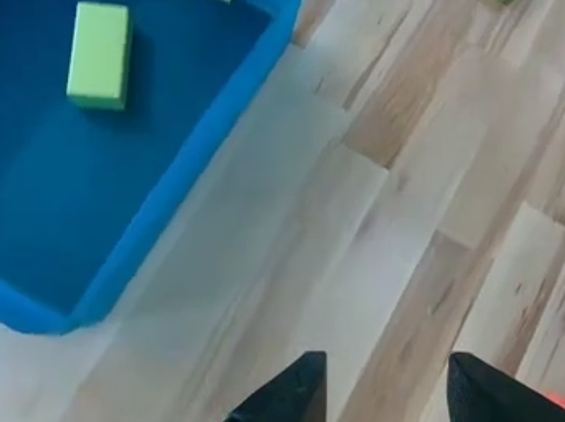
- Where is the blue tray at (36, 202) left-right relative to the gripper fingers, and how far?
- left by 19.1 centimeters
- Approach-axis distance from fingertips to the blue tray at (36, 202), please.
- 20.2 centimeters
